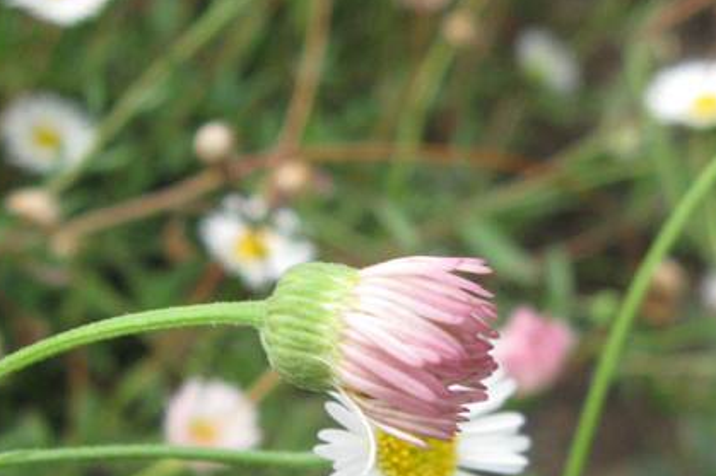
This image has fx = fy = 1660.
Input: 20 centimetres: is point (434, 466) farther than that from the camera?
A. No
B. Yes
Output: A
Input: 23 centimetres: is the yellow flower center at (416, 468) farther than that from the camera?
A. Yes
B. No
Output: B
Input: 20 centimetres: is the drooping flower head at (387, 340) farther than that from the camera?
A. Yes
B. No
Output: B
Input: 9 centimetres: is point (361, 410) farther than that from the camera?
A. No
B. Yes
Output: B
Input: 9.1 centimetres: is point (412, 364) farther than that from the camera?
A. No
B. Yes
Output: B
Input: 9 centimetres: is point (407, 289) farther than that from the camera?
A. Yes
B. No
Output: A
